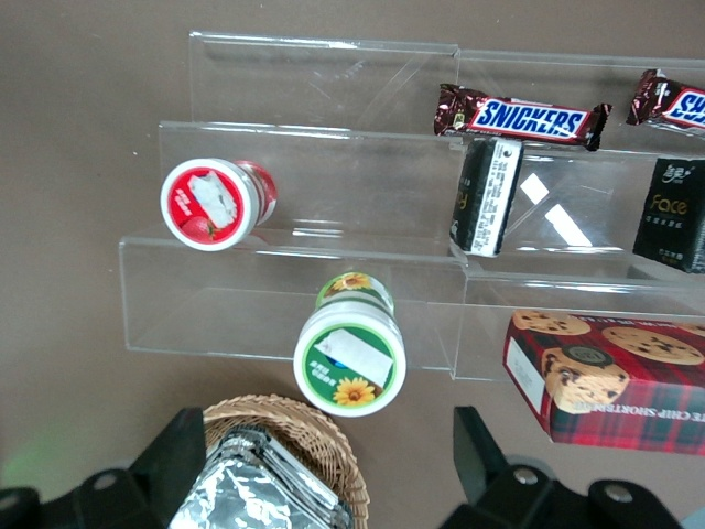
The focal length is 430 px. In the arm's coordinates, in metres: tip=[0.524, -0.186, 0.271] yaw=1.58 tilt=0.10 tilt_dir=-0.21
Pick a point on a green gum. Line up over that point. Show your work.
Green gum: at (350, 353)
Going straight down, the gripper lands at: (339, 354)
Offset right in the image ≈ 0.006 m
Offset up in the image ≈ 0.001 m
Image right, in the arm's axes = (cos(yaw), sin(yaw)) = (cos(1.58), sin(1.58)) = (-0.009, 1.000)
Image up, in the arm's axes = (-sin(yaw), cos(yaw)) = (-1.000, -0.009)
Move = offset right × image right + offset up × image up = 0.006 × (-0.009, 1.000) + 0.001 × (-1.000, -0.009) = (-0.001, 0.006) m
Target = tip + move = (0.524, -0.186) + (-0.001, 0.006) = (0.523, -0.180) m
Distance to move = √((-0.001)² + 0.006²) = 0.006 m
Lined up before moving (within 0.02 m)? 0.006 < 0.02, so yes
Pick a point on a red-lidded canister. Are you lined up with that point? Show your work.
Red-lidded canister: at (210, 204)
Going straight down, the gripper lands at: (339, 354)
Offset right in the image ≈ -0.077 m
Offset up in the image ≈ 0.068 m
Image right, in the arm's axes = (cos(yaw), sin(yaw)) = (cos(1.58), sin(1.58)) = (-0.009, 1.000)
Image up, in the arm's axes = (-sin(yaw), cos(yaw)) = (-1.000, -0.009)
Move = offset right × image right + offset up × image up = -0.077 × (-0.009, 1.000) + 0.068 × (-1.000, -0.009) = (-0.067, -0.078) m
Target = tip + move = (0.524, -0.186) + (-0.067, -0.078) = (0.457, -0.264) m
Distance to move = √((-0.067)² + (-0.078)²) = 0.103 m
Lined up (within 0.02 m)? 0.103 ≥ 0.02, so no
